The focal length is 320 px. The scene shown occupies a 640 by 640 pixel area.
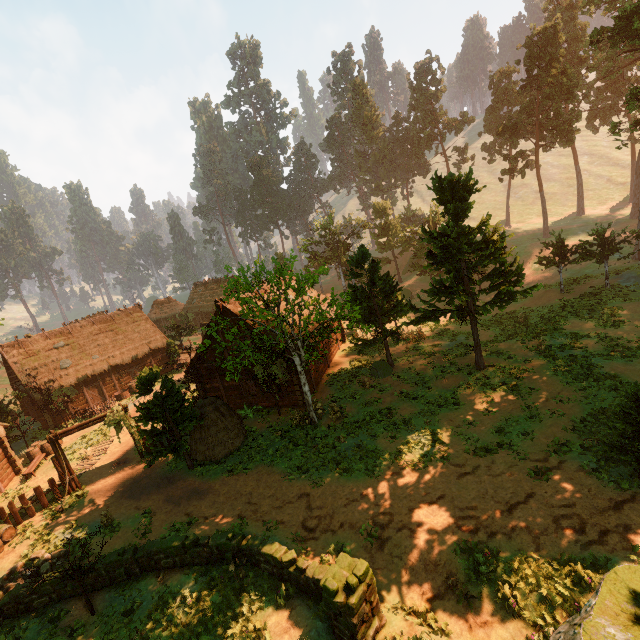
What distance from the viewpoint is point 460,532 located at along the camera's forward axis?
35.8ft

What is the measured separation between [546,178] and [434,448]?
75.2 metres

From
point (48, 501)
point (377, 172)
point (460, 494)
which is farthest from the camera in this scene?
point (377, 172)

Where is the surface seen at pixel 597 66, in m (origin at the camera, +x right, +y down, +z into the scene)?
(32.95, -30.10, 38.00)

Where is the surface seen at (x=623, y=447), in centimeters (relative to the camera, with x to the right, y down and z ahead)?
(1054, 443, 1112)

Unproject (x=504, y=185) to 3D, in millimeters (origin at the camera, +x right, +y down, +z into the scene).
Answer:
(41585, -30315, 72125)

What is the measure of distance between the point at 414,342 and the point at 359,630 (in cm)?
2188

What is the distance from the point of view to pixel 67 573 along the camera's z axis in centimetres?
1092

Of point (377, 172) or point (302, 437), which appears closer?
point (302, 437)

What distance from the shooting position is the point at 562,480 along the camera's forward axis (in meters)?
11.5

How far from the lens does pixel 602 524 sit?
9734 millimetres

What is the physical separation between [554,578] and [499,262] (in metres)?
13.8

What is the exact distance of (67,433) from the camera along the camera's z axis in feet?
57.5

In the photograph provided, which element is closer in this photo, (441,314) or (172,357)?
(441,314)

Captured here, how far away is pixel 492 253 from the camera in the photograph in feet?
56.1

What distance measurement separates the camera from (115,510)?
1593 cm

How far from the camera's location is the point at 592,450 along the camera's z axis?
40.3ft

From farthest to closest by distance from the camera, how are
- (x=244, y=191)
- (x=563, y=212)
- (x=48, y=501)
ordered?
(x=244, y=191) → (x=563, y=212) → (x=48, y=501)

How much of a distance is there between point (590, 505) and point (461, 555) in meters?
4.53

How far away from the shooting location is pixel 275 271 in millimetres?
17016

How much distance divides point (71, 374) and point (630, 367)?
40.6m

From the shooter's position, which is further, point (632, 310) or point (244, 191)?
point (244, 191)

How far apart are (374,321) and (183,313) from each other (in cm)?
4779
